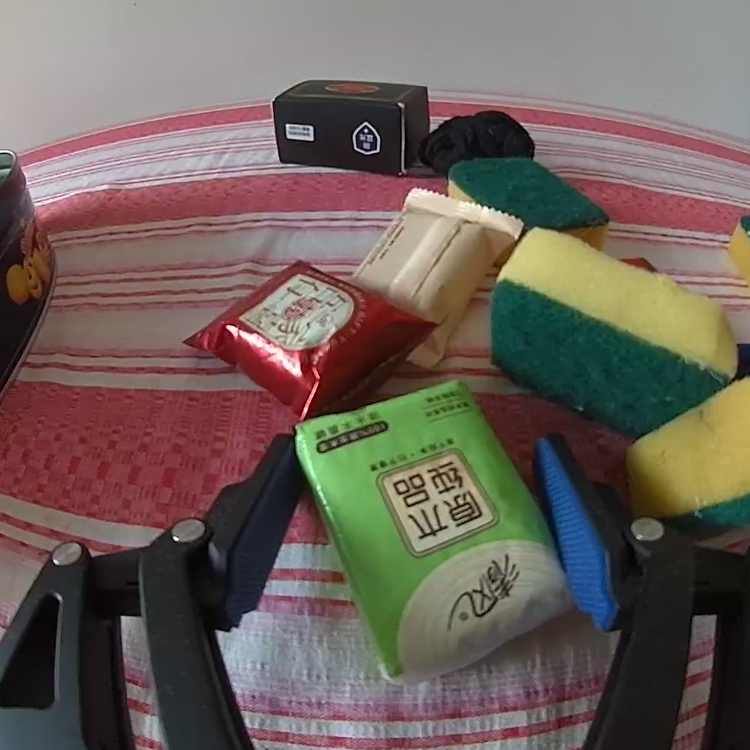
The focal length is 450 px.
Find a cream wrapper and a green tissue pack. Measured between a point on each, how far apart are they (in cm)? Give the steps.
Cream wrapper: pixel (437, 262), depth ~ 15.9 cm
Green tissue pack: pixel (437, 531), depth ~ 8.7 cm
Gap across the image ~ 6.7 cm
Depth gap = 15.9 - 8.7 = 7.2 cm
Straight-line distance = sqrt(gap across the image**2 + depth gap**2) = sqrt(6.7**2 + 7.2**2) = 9.8 cm
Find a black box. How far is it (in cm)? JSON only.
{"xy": [350, 135], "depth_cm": 24.4}
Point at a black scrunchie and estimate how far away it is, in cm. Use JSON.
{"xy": [477, 142], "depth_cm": 23.3}
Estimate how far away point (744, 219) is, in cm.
20.4
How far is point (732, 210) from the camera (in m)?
0.272
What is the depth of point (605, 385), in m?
0.113
